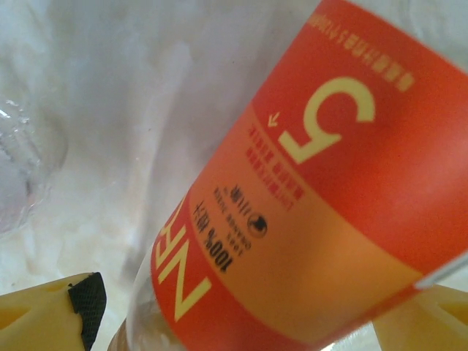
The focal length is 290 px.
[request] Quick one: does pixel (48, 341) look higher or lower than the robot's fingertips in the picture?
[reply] Lower.
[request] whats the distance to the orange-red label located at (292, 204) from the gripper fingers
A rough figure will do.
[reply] Approx. 2in.
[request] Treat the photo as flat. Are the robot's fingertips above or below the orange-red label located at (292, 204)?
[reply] Below.
